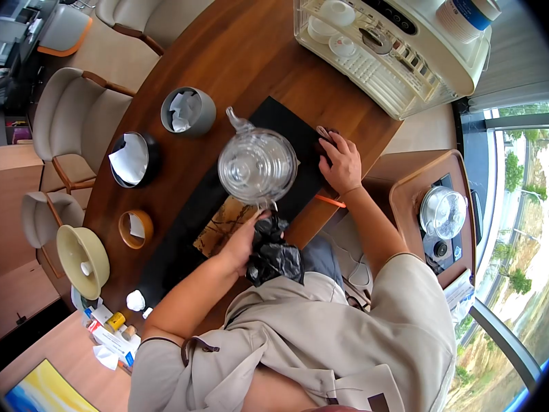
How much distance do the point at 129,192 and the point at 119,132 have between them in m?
0.237

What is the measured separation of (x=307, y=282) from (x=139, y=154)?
64.8 centimetres

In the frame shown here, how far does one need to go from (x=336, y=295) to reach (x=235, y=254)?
1.009ft

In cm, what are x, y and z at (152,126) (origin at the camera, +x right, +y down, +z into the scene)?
(-39.8, -26.2, 58.0)

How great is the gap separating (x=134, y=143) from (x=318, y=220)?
63.6 cm

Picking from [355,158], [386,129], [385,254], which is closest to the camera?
[385,254]

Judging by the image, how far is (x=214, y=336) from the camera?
264mm

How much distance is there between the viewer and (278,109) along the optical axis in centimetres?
50.6

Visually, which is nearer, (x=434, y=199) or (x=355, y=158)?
(x=355, y=158)

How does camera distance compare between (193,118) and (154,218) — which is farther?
(154,218)

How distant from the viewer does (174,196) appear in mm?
592

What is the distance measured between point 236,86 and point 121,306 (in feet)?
3.669

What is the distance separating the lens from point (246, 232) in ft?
1.092

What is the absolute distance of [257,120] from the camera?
512mm

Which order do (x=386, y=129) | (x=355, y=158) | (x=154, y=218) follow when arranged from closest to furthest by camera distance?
(x=355, y=158) → (x=386, y=129) → (x=154, y=218)

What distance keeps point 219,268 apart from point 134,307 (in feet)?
2.013

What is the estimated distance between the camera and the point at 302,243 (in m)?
0.594

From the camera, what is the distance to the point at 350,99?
508 millimetres

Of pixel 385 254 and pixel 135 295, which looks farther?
pixel 135 295

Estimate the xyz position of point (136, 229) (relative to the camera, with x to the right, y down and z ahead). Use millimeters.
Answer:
(-482, 85, 626)

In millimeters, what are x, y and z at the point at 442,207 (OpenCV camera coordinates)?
(527, 5, 510)

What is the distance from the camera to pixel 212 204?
1.884ft

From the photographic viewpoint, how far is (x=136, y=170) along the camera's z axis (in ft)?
1.894
